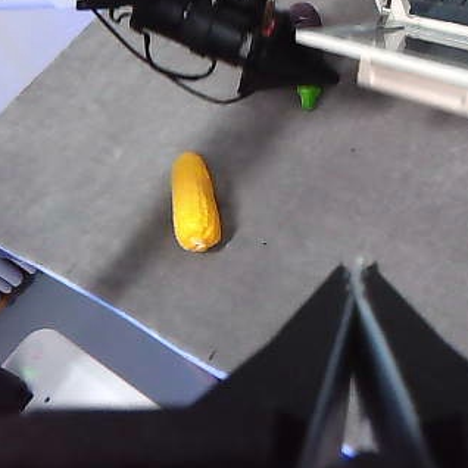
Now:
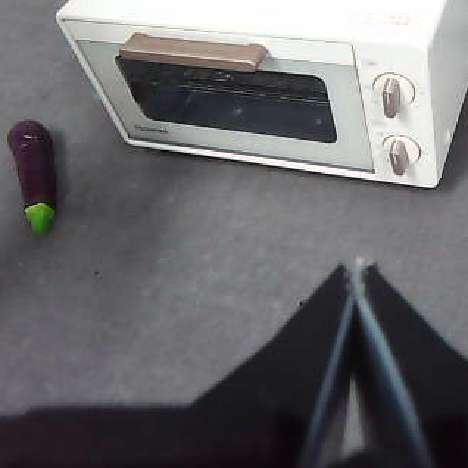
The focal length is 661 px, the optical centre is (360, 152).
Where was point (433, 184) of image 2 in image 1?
out of view
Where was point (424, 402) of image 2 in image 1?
on the gripper
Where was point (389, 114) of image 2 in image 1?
out of view
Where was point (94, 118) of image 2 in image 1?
[359, 4]
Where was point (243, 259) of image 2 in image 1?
out of view
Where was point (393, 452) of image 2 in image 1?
on the gripper
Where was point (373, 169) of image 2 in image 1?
out of view
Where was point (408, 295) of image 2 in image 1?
out of view
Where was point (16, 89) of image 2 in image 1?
out of view
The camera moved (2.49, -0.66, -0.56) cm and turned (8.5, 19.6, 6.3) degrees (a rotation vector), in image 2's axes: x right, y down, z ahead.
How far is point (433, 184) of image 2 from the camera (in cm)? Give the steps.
Match in image 1: out of view, so can't triangulate
Estimated depth ≈ 65.5 cm
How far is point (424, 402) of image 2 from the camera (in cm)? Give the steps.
Match in image 1: it moves with the camera, so can't triangulate
Estimated depth ≈ 8.0 cm
